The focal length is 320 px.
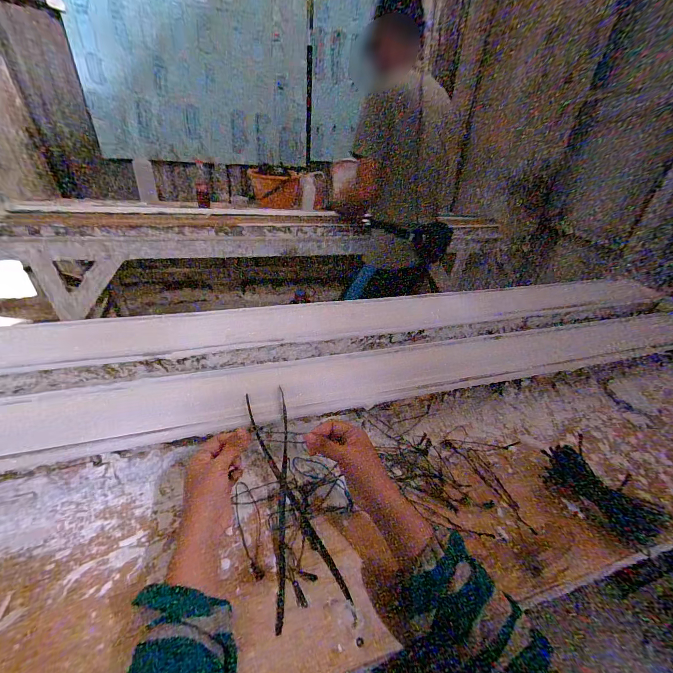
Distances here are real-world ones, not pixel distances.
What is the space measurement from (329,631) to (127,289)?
1514 millimetres

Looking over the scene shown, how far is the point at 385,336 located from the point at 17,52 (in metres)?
2.503

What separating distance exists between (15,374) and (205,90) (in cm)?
214.3

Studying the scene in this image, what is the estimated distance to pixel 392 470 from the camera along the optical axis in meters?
0.479

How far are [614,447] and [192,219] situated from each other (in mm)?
1503

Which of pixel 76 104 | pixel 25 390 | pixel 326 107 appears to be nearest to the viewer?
pixel 25 390

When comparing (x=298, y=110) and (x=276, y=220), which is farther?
(x=298, y=110)

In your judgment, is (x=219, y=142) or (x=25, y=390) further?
(x=219, y=142)

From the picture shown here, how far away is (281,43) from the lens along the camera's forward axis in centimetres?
196.0

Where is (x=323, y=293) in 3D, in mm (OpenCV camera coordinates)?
(-62, -202, 1497)

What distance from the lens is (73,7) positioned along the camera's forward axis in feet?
5.277

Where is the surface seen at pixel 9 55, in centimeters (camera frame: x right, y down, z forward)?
(-171.2, -147.1, 166.0)

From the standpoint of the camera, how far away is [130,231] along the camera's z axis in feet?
4.175

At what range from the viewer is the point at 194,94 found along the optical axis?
6.381ft

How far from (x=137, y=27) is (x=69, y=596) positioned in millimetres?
2517

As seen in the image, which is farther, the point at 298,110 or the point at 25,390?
the point at 298,110

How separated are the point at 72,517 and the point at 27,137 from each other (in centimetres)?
215.1

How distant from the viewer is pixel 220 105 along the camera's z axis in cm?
200.7

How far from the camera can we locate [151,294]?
1466 mm

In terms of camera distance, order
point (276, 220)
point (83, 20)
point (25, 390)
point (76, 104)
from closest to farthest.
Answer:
point (25, 390) → point (276, 220) → point (83, 20) → point (76, 104)

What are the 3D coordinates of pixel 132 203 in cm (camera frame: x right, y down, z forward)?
(-105.4, -68.8, 163.5)

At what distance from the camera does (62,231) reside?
47.07 inches

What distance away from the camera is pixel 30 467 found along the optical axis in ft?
1.392
